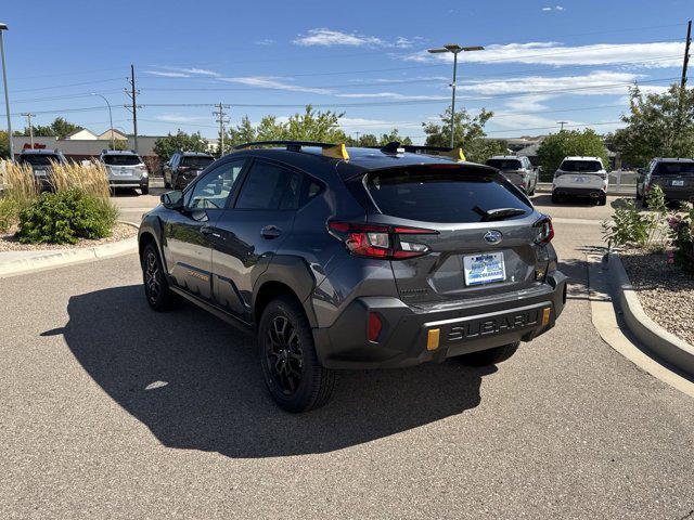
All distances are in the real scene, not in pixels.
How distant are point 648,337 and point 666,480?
234cm

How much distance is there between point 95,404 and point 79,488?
1.02 meters

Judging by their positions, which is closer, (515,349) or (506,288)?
(506,288)

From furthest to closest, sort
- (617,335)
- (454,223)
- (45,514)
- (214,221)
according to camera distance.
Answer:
(617,335) → (214,221) → (454,223) → (45,514)

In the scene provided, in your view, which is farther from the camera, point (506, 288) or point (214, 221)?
point (214, 221)

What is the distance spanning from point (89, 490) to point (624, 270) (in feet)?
22.7

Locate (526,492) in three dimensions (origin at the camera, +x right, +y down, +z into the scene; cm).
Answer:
(91, 118, 281)

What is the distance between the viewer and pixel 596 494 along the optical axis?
280 centimetres

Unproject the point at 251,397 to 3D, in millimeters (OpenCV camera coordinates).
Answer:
(-679, 970, 3908)

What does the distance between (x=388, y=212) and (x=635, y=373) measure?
8.67ft

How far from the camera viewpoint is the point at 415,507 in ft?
8.80

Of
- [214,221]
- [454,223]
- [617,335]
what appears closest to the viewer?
[454,223]

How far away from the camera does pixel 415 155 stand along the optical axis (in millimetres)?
3955

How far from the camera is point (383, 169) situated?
3389mm

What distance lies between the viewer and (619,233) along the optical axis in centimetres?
889

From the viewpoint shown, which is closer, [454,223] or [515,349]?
[454,223]

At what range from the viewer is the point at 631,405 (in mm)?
3811

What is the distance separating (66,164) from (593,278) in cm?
967

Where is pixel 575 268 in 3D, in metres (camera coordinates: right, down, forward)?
(3.53, 0.13, 8.54)

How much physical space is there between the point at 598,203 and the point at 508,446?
19.0m

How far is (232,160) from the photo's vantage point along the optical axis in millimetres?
4668

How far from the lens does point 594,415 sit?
3662 mm

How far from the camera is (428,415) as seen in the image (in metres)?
3.66
